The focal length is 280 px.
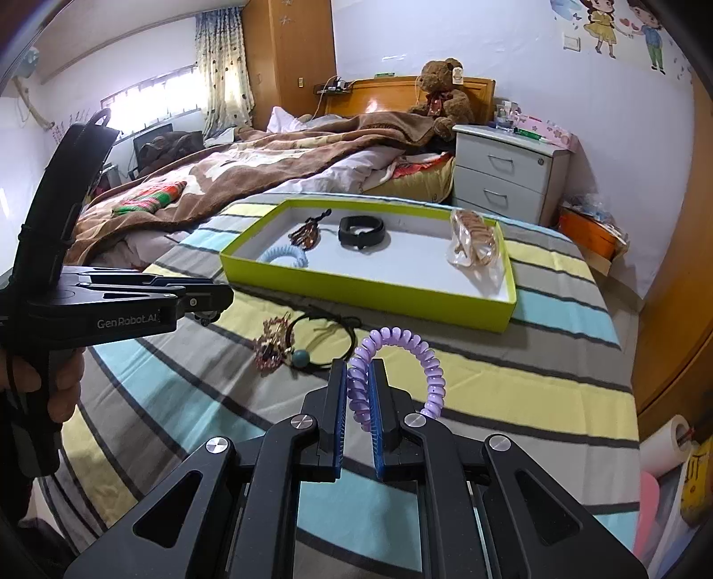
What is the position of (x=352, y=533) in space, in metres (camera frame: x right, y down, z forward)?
(-0.001, 0.122, 0.104)

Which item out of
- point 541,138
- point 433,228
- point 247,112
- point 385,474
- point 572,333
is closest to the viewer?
point 385,474

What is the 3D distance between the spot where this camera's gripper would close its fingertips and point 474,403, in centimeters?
8.9

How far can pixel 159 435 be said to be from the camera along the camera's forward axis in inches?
5.59

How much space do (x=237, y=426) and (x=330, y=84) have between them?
2312 mm

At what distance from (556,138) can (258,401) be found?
50.41 inches

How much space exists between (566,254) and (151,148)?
8.822 ft

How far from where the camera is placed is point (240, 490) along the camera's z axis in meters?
0.060

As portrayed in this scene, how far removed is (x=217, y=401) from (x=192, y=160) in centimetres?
194.0

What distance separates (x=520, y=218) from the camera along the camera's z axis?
0.829 meters

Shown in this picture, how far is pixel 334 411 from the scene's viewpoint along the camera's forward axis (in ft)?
0.271

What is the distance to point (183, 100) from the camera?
67.77 inches

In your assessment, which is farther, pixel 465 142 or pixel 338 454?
pixel 465 142

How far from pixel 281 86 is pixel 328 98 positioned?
0.407 m

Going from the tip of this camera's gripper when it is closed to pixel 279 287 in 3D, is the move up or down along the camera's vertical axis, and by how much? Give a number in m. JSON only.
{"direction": "up", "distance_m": 0.048}

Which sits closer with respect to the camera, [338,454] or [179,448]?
[338,454]

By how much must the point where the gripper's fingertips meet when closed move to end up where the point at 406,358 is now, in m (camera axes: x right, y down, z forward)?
(0.036, 0.006, 0.061)

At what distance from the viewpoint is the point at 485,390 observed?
16.4 centimetres

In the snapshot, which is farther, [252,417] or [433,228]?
[433,228]

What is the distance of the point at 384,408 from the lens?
0.084m

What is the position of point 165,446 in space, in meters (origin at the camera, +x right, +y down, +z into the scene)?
(-0.131, 0.102, 0.136)

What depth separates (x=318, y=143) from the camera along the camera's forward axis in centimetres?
108.5

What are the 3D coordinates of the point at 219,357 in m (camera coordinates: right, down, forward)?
(-0.108, 0.047, 0.198)

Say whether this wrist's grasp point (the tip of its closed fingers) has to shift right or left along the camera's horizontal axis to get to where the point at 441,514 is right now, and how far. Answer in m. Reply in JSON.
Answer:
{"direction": "right", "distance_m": 0.017}

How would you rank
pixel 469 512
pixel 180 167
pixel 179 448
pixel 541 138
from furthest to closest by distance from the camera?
pixel 180 167
pixel 541 138
pixel 179 448
pixel 469 512

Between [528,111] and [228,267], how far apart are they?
143.4cm

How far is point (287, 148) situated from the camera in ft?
3.900
